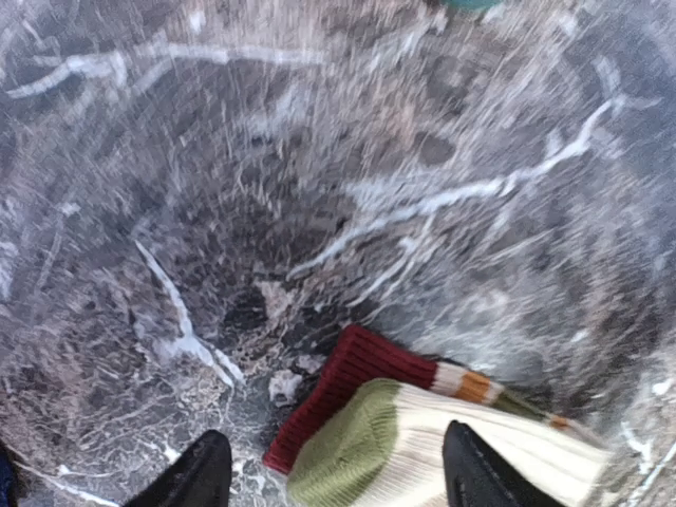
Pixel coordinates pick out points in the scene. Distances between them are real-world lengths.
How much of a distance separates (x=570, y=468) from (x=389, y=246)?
137 mm

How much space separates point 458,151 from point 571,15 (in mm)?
116

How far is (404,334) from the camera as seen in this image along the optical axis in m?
0.138

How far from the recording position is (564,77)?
0.135m

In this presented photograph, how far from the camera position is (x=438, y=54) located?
0.438 feet

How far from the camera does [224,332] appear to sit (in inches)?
5.38

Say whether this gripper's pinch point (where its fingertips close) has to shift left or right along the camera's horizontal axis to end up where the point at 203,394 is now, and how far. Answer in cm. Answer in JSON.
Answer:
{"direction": "left", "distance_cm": 5.5}

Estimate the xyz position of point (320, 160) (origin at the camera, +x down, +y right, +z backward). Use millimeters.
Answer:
(-36, -3, -135)

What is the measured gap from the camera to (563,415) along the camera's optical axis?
143 mm

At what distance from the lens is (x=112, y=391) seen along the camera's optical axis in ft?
0.449

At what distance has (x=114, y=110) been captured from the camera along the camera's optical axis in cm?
13.1

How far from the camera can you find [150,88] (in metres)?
0.131

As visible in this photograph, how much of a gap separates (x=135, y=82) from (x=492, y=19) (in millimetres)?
165

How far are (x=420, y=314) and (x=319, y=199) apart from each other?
0.195 feet

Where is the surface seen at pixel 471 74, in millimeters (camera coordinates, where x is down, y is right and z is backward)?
(-77, 61, -134)

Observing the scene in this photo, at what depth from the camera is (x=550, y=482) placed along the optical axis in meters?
0.124

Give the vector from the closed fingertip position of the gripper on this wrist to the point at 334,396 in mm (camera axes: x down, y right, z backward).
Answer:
(3, 0, -42)

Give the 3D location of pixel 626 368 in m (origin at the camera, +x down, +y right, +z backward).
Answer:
(0.061, 0.160, -0.143)

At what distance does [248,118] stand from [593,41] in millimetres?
183

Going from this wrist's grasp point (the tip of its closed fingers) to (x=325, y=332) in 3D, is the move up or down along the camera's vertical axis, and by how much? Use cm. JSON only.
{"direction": "up", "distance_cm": 2.2}

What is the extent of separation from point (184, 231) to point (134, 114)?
5.7cm

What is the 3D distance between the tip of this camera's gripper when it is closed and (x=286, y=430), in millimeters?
51
